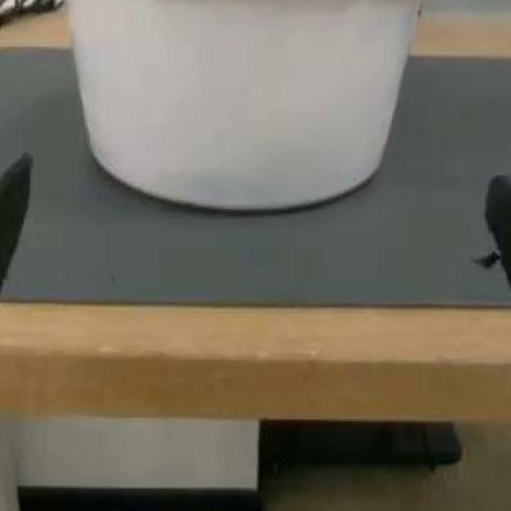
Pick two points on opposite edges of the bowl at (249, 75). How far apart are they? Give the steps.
Actual span ≈ 18.4 cm
Edges: (76, 70), (400, 80)
Apparent span = √((400 − 76)² + (80 − 70)²) = 324 px
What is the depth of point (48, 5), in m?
0.82
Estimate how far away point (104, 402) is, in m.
0.23
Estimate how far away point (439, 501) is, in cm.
124.1
